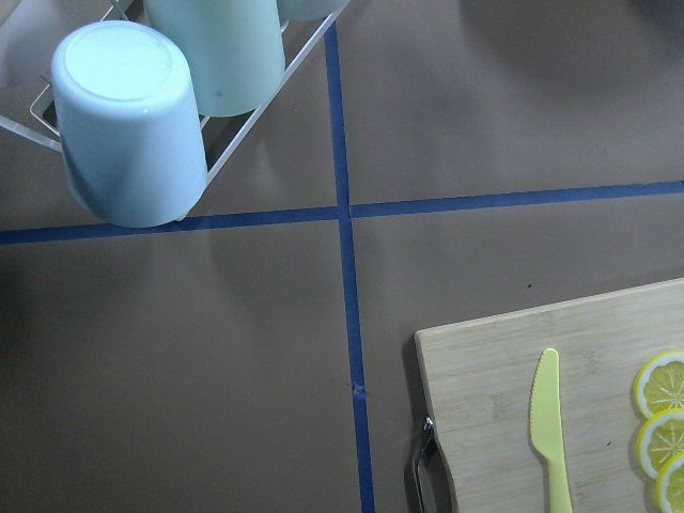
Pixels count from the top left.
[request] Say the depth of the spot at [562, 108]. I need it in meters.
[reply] 0.386 meters.
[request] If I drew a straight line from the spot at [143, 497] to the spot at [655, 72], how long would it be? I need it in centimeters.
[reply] 51.0 centimeters.
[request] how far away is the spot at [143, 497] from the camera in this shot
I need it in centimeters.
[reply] 36.7 centimeters.
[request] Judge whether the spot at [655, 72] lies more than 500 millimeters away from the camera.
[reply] No.
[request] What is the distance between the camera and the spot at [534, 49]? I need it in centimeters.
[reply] 38.7 centimeters.
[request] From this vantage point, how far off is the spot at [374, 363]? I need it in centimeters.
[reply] 37.6 centimeters.
